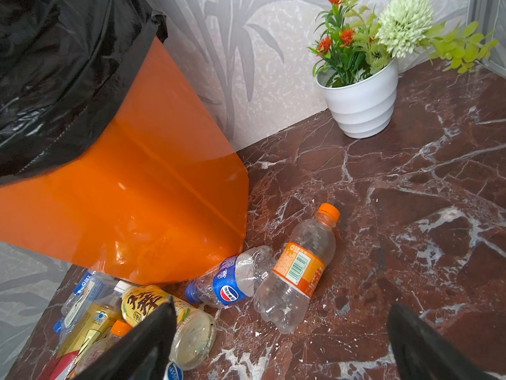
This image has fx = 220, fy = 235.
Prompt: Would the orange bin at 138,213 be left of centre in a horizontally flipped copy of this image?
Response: No

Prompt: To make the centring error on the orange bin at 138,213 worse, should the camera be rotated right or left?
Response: Right

